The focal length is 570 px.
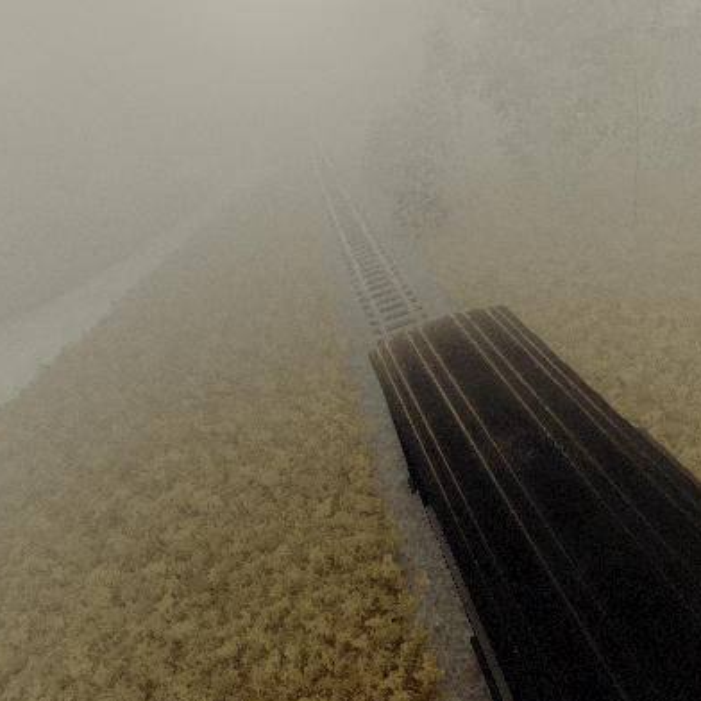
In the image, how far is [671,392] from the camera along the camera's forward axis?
16.9 meters

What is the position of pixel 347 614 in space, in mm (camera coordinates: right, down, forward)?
(-40, 6412, 13595)

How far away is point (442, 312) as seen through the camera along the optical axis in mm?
25402

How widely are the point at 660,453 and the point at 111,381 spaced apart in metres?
27.3

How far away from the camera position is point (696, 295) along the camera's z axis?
20.6m

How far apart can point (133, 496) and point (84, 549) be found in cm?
263

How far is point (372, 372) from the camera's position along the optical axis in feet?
74.4

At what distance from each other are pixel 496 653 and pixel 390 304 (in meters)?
21.8

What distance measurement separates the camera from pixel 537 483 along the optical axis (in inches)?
316

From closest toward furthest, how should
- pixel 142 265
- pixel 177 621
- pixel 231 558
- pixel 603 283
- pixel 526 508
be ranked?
1. pixel 526 508
2. pixel 177 621
3. pixel 231 558
4. pixel 603 283
5. pixel 142 265

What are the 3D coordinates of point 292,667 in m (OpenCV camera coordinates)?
(-1.26, 7.06, 12.49)

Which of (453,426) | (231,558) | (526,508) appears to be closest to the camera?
(526,508)

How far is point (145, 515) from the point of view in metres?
19.7

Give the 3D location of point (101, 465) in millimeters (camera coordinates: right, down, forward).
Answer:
(-9706, 4600, 23398)

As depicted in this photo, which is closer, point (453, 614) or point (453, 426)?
point (453, 426)

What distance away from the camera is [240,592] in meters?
15.1

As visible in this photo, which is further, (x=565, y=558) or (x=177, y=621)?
(x=177, y=621)
